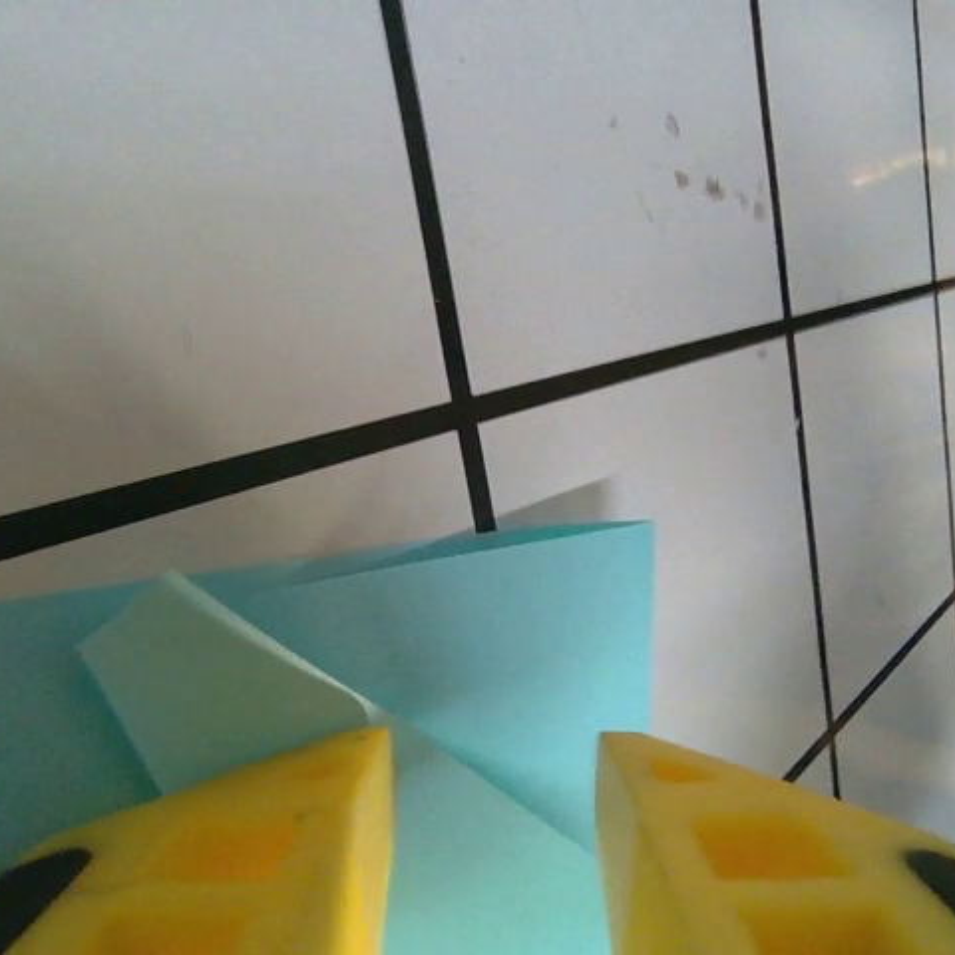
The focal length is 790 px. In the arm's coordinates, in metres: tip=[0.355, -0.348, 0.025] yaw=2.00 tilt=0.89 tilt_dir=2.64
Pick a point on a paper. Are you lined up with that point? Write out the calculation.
Paper: pixel (504, 637)
Where the gripper would land if lowered vertically: (422, 744)
Gap right in the picture ≈ 0.014 m
Gap up in the picture ≈ 0.012 m
Picture right, in the arm's axes = (cos(yaw), sin(yaw)) = (cos(2.00), sin(2.00)) = (-0.416, 0.909)
Picture up, in the arm's axes = (-sin(yaw), cos(yaw)) = (-0.909, -0.416)
Move = gap right * picture right + gap up * picture up = 0.014 * (-0.416, 0.909) + 0.012 * (-0.909, -0.416) = (-0.017, 0.008) m
Goal = tip + move = (0.355, -0.348) + (-0.017, 0.008) = (0.338, -0.340) m
Distance to move = sqrt((-0.017)^2 + 0.008^2) = 0.019 m
Lined up (within 0.02 m)? 0.019 < 0.02, so yes
